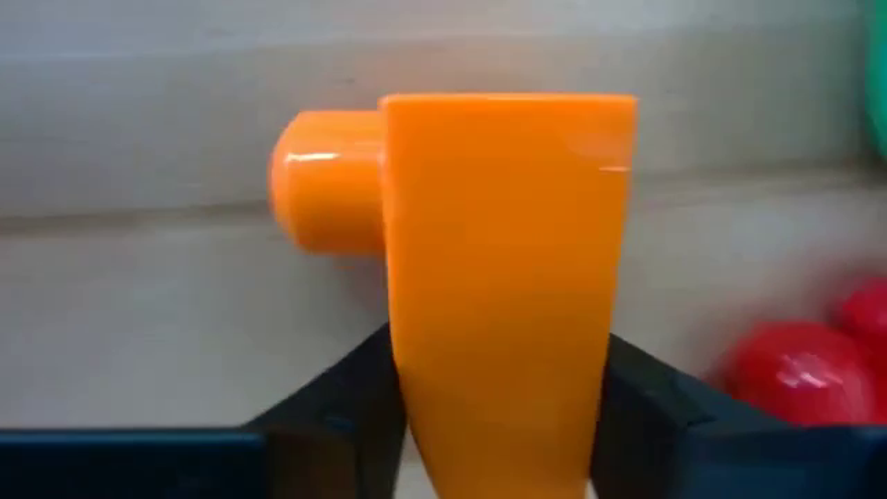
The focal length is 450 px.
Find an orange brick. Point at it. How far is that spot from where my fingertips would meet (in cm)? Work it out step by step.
Where the fingertips would meet: at (489, 332), depth: about 11.0 cm
Orange brick: at (506, 264), depth: about 7.2 cm
Ahead = object depth - fingertip depth = 7.2 - 11.0 = -3.8 cm
Right of the fingertips: about -0.1 cm
Down from the fingertips: about -1.7 cm
Straight-line distance = sqrt(ahead^2 + right^2 + down^2) = sqrt((-3.8)^2 + (-0.1)^2 + (-1.7)^2) = 4.2 cm
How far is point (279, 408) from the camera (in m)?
0.063
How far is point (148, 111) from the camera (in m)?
0.089
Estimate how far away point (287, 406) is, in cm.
6.3
